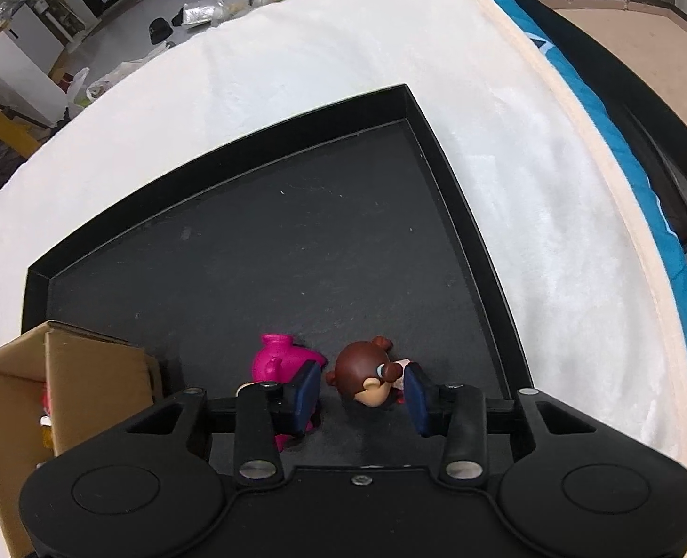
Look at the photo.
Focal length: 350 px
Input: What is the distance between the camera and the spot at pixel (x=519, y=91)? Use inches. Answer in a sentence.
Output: Relative to the camera, the spot at pixel (x=519, y=91) sits at a depth of 8.7in.
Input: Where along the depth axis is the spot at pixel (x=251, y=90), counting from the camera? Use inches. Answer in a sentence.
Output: In camera coordinates, the spot at pixel (x=251, y=90) has a depth of 11.5in.
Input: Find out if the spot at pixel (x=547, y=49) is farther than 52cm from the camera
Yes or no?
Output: no
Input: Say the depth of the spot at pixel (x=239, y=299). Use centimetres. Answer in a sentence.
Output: The camera is separated from the spot at pixel (x=239, y=299) by 22.7cm.
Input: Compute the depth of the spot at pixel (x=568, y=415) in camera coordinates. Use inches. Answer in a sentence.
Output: In this image, the depth of the spot at pixel (x=568, y=415) is roughly 2.7in.
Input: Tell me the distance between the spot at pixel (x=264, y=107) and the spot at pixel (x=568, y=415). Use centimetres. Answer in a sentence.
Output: The estimated distance from the spot at pixel (x=568, y=415) to the spot at pixel (x=264, y=107) is 30.9cm.
